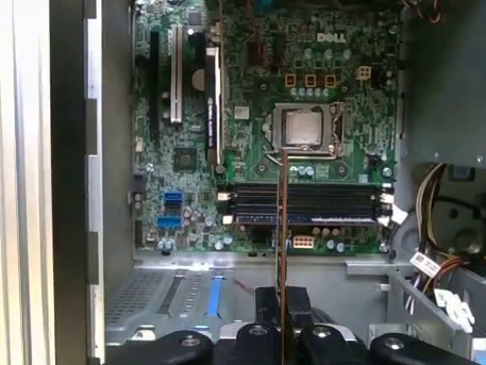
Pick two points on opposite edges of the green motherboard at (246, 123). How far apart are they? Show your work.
Actual size ≈ 24.4 cm
Edges: (133, 120), (395, 127)
Apparent size = √((395 − 133)² + (127 − 120)²) = 262 px
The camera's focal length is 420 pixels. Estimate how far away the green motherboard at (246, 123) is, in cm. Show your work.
Depth = focal length × actual size / apparent size = 420 × 24.4 / 262 = 39.1 cm
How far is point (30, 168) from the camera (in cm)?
40.8
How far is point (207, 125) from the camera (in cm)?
32.2
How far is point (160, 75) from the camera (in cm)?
38.3
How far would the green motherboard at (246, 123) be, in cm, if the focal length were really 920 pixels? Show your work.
Depth = focal length × actual size / apparent size = 920 × 24.4 / 262 = 85.7 cm
